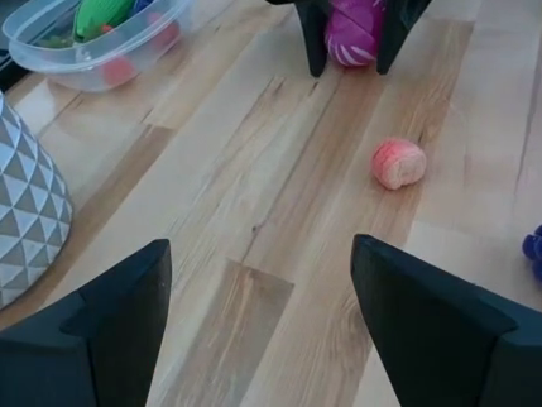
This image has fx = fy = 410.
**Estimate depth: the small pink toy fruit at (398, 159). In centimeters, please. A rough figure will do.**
22cm

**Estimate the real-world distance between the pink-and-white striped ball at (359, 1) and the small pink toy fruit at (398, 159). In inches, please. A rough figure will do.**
5in

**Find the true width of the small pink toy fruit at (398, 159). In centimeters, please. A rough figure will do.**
3cm

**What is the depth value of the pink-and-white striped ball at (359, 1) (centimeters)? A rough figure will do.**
29cm

